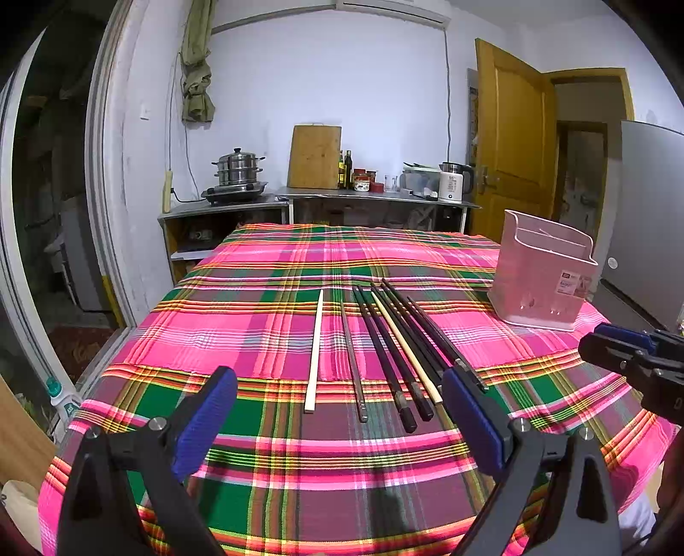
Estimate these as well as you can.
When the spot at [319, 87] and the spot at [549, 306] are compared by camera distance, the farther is the spot at [319, 87].
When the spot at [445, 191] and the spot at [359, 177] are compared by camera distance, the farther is the spot at [359, 177].
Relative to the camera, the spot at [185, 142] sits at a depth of 1.23 m.
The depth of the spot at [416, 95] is 1.39 m.
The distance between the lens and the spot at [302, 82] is 1.30 m.
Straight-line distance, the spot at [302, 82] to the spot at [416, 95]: 0.78 m.
